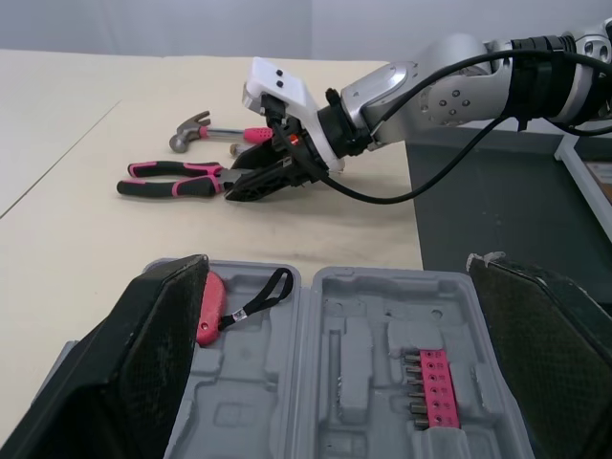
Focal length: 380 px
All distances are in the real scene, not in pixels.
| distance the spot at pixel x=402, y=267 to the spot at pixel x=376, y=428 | 12.7 centimetres. |
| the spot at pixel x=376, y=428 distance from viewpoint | 21.5 centimetres. |
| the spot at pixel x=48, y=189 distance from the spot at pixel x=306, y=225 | 27.7 centimetres. |
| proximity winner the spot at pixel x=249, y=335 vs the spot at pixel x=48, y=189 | The spot at pixel x=249, y=335. |
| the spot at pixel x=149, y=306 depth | 6.7 centimetres. |
